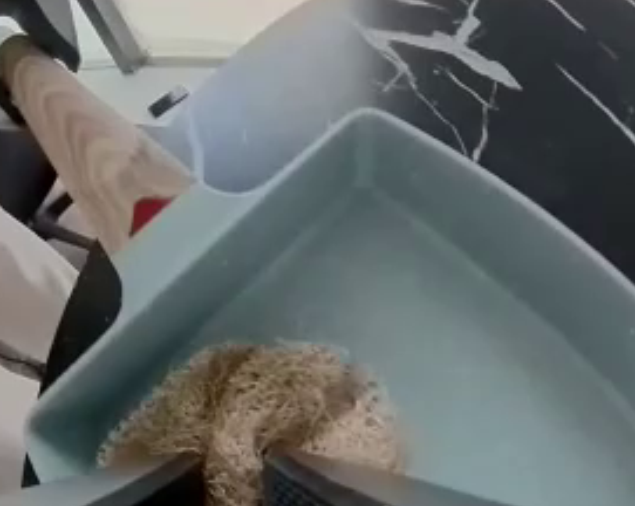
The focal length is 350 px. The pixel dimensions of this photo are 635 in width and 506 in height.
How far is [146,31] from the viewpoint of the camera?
1125mm

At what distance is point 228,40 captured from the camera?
3.629ft

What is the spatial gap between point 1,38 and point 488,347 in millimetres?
268

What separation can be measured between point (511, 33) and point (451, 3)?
46mm

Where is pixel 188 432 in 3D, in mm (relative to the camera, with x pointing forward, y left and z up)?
(103, 41, -60)

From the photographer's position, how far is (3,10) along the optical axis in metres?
0.12

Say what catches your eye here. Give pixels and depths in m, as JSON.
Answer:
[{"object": "loofah", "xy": [240, 411], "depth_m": 0.109}, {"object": "pan", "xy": [544, 371], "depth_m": 0.116}]

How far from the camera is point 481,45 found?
193 mm

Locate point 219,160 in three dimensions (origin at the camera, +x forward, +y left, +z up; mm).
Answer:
(166, 46, 46)

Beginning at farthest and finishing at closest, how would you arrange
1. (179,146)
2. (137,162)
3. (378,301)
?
(179,146) > (378,301) > (137,162)

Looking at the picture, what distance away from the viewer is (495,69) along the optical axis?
0.602ft

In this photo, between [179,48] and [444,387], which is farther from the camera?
[179,48]

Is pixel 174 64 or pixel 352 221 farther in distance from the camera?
pixel 174 64

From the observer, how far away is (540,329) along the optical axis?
0.402 ft

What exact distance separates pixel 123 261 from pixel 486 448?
0.440 feet

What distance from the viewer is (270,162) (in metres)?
0.16

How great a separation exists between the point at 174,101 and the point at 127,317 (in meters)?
1.25

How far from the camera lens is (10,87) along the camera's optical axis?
4.60 inches
